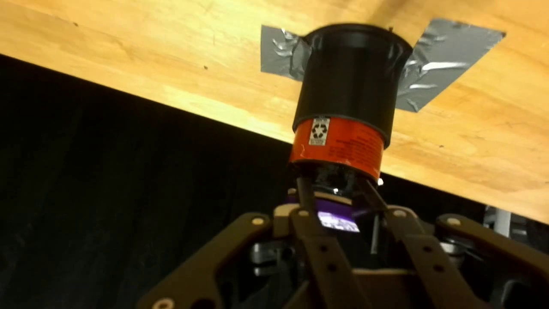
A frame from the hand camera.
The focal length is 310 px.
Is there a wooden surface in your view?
Yes, there is a light wooden surface in view.

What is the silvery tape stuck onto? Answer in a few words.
The light wooden surface

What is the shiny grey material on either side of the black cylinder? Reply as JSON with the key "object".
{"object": "duct tape"}

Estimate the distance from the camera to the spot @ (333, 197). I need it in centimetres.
21.7

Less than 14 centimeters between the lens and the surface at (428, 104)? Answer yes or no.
no

